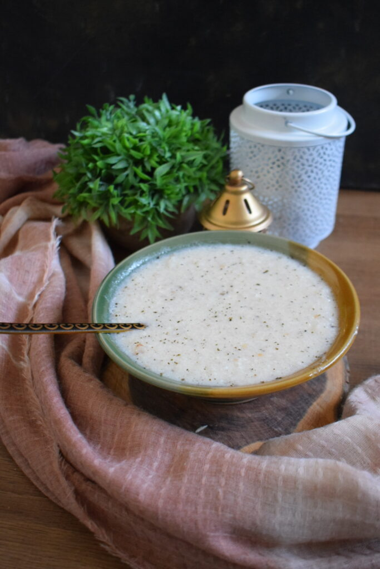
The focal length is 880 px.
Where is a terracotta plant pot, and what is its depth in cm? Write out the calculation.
Pixel: (135, 239)
Endpoints: (108, 238), (194, 220)
Apparent span = sqrt((194 - 108)**2 + (238 - 220)**2) = 88 px
Physical span ~ 7.4 cm
Depth = focal length * physical span / apparent span = 880 * 7.4 / 88 = 74.0 cm
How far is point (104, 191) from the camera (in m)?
0.71
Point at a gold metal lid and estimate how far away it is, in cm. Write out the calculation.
Pixel: (236, 208)
Endpoints: (201, 211), (265, 206)
Apparent span = sqrt((265 - 201)**2 + (211 - 206)**2) = 64 px
Physical span ~ 5.0 cm
Depth = focal length * physical span / apparent span = 880 * 5.0 / 64 = 68.8 cm
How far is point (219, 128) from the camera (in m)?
0.86
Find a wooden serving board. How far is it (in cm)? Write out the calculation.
Pixel: (239, 416)
Endpoints: (104, 382), (338, 409)
Apparent span = sqrt((338 - 104)**2 + (409 - 382)**2) = 236 px
Physical span ~ 15.9 cm
Depth = focal length * physical span / apparent span = 880 * 15.9 / 236 = 59.3 cm
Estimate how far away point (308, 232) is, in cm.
75.9
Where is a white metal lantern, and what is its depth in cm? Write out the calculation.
Pixel: (292, 156)
Endpoints: (277, 83), (311, 246)
Apparent span = sqrt((311 - 277)**2 + (246 - 83)**2) = 167 px
Physical span ~ 14.0 cm
Depth = focal length * physical span / apparent span = 880 * 14.0 / 167 = 73.8 cm
